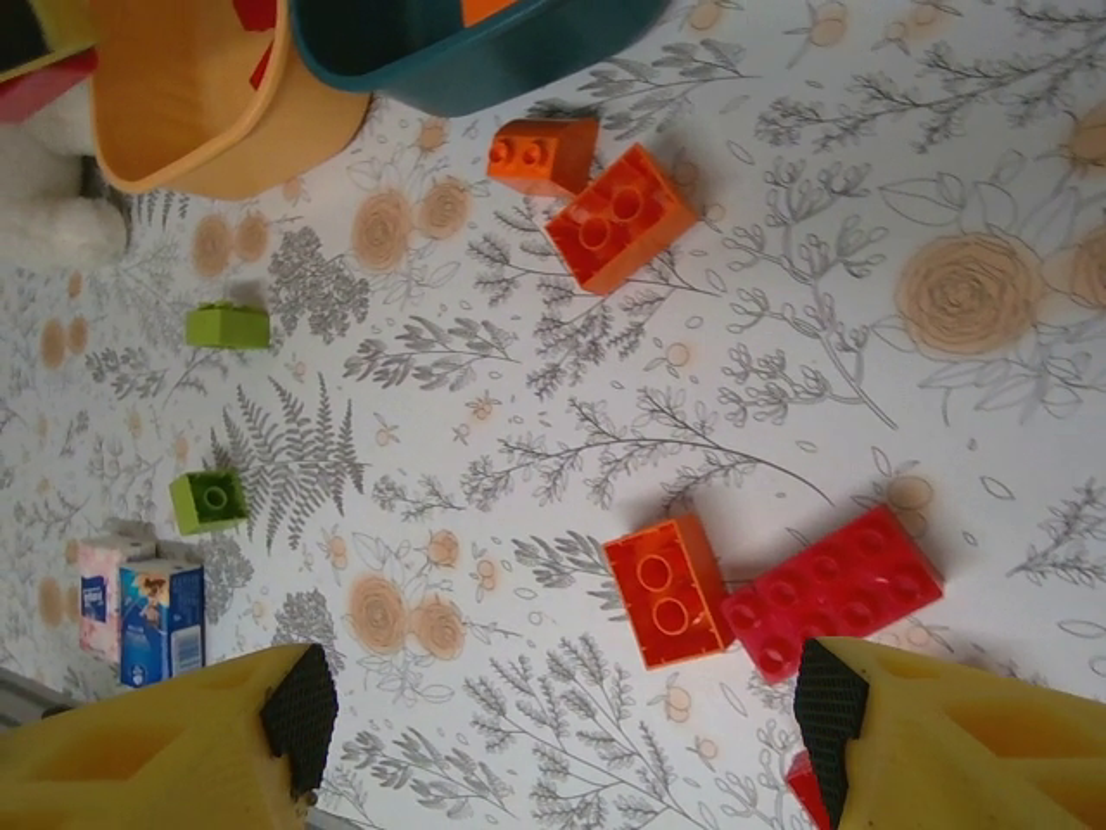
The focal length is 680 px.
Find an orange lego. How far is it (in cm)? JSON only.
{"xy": [662, 566], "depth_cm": 24.1}
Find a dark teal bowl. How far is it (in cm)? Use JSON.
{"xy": [343, 38], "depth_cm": 28.8}
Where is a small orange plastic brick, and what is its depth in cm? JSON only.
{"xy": [540, 156], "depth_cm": 25.5}
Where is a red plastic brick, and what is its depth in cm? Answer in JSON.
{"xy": [866, 578], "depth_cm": 20.8}
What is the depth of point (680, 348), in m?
0.260
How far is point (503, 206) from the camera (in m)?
0.303
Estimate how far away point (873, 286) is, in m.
0.225
